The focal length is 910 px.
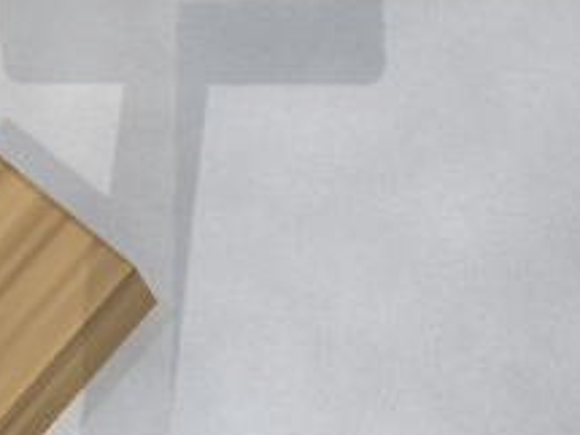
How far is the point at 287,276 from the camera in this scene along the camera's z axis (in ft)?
0.54

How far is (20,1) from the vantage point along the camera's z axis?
0.601 ft

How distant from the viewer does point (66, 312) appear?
13.5cm

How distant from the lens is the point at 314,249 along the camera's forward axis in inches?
6.53

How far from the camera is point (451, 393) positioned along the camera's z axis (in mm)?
157

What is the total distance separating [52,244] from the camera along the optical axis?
0.14 m

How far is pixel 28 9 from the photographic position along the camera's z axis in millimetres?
182

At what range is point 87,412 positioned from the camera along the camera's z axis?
6.15 inches
